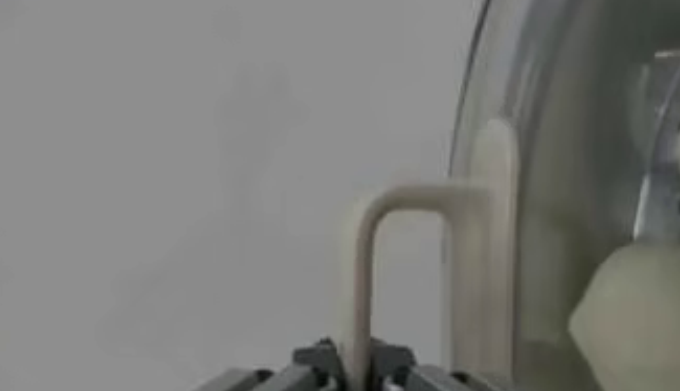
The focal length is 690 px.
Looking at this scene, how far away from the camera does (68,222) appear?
1.680ft

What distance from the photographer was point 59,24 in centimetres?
48.2

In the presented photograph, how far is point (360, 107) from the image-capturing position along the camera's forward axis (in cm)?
52.2

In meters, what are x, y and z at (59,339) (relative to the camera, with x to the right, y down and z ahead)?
(-0.215, 0.110, 0.522)

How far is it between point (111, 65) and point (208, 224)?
137 millimetres

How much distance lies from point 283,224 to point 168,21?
0.566ft

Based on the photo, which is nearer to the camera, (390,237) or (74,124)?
(74,124)

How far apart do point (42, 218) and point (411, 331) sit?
0.954 ft

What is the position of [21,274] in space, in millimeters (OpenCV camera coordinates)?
(-238, 59, 509)

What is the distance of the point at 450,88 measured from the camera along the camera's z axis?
0.53 meters

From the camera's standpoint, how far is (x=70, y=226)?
513 millimetres

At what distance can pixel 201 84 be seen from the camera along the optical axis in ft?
1.66

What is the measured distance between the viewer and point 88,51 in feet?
1.60

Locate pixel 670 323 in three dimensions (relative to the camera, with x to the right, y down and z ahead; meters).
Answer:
(0.131, 0.050, 0.275)

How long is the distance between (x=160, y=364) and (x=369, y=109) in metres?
0.25

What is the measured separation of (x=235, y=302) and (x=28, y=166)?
183mm

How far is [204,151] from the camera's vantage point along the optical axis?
0.52m

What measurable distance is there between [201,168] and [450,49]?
0.21 meters

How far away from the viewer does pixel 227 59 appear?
19.92 inches
